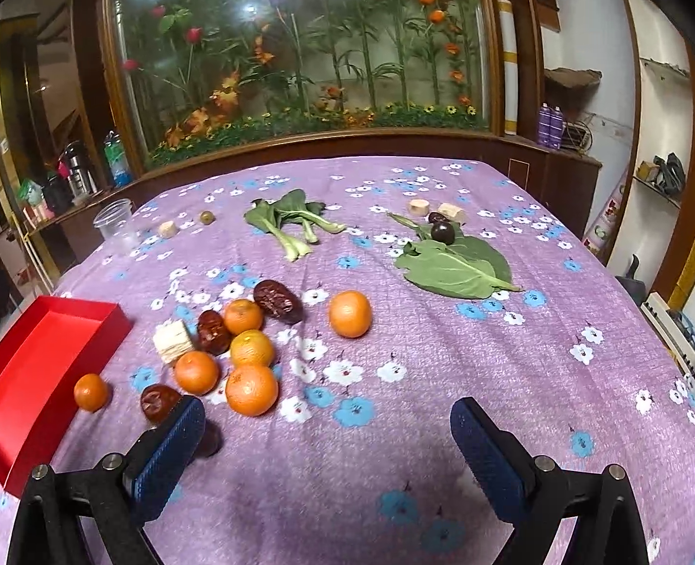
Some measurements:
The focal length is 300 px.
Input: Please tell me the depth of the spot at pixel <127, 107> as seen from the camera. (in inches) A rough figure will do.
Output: Roughly 40 in.
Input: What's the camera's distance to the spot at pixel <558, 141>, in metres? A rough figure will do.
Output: Roughly 1.04 m.
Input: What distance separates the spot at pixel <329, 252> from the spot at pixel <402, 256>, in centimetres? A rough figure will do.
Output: Roughly 8 cm.
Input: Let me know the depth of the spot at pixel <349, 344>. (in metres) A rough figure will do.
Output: Roughly 0.23 m.
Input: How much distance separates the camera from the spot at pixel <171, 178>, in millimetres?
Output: Roughly 1233 mm.
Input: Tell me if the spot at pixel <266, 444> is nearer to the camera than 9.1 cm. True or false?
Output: False.
